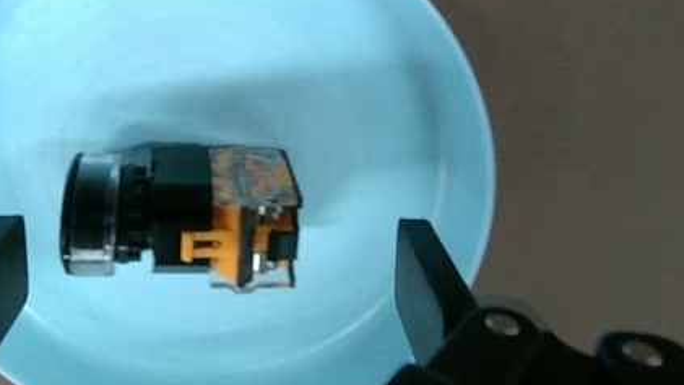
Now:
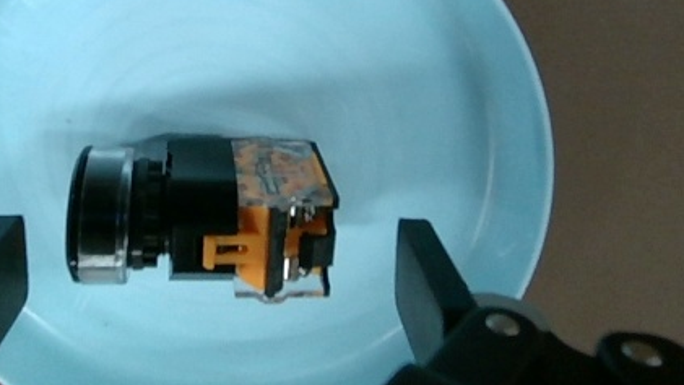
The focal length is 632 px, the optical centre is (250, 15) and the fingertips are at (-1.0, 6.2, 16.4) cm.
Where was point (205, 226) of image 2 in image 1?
[183, 223]
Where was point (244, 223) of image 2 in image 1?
[218, 221]
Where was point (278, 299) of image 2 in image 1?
[249, 289]
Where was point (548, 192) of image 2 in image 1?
[491, 193]
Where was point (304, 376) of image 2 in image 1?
[277, 363]
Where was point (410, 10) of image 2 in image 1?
[368, 31]
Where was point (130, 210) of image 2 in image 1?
[117, 210]
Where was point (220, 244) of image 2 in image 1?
[197, 240]
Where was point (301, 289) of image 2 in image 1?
[270, 281]
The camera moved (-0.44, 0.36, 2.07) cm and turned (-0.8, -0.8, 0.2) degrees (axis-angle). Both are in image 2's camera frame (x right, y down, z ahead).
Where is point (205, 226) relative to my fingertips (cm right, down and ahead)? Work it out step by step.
Same point in image 1: (183, 223)
Lens distortion: small, but there's too little parallax to triangulate reliably
Depth by eye ≈ 15.4 cm
Right of the camera = (x − centre x) × depth ÷ focal length = (205 − 250) × 15.4 ÷ 632 = -1.1 cm
Down from the camera = (y − centre y) × depth ÷ focal length = (226 − 15) × 15.4 ÷ 632 = 5.1 cm
Offset = (right, down, depth) − fingertips = (-1.1, 5.1, 15.4) − (-1.0, 6.2, 16.4) = (-0.1, -1.1, -1.0) cm
Would closing now pinch that exact spot? maybe
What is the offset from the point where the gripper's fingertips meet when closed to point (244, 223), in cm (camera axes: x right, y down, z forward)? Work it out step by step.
Same point in image 1: (218, 221)
Lens distortion: small
With the camera's turn undone = (218, 221) rotated by (0.8, 0.8, -0.2) degrees = (228, 211)
Shift in x = 228 − 244 = -16 px
Pixels from centre = 228 − 250 = -22 px
Depth = (focal length × move right − pixels from centre × move ahead) ÷ shift = (632 × (-0.44) − (-22) × 2.07) ÷ (-16) = (-278.08 − (-45.54)) ÷ (-16) = -232.54 ÷ (-16) = 14.5 cm
Right of the camera = (x − centre x) × depth ÷ focal length = (244 − 250) × 14.5 ÷ 632 = -0.1 cm
Down from the camera = (y − centre y) × depth ÷ focal length = (223 − 15) × 14.5 ÷ 632 = 4.8 cm
Offset = (right, down, depth) − fingertips = (-0.1, 4.8, 14.5) − (-1.0, 6.2, 16.4) = (0.9, -1.4, -1.9) cm
Would closing now pinch that exact spot? maybe
